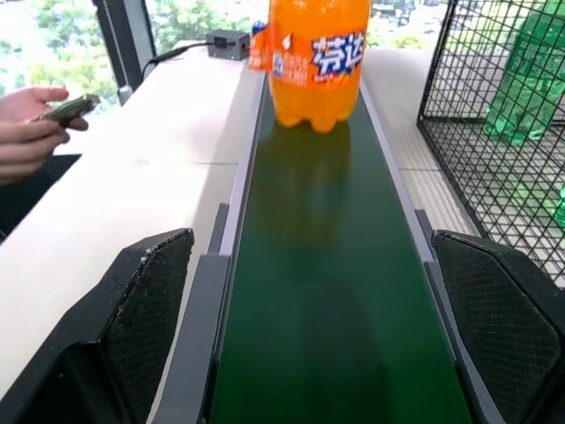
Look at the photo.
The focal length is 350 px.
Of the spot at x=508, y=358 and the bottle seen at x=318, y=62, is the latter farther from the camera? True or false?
True
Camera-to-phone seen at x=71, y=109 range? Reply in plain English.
The depth is 37.6 cm.
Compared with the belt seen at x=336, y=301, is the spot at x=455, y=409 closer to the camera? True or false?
True
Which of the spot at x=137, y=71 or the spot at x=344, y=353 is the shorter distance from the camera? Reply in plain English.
The spot at x=344, y=353.
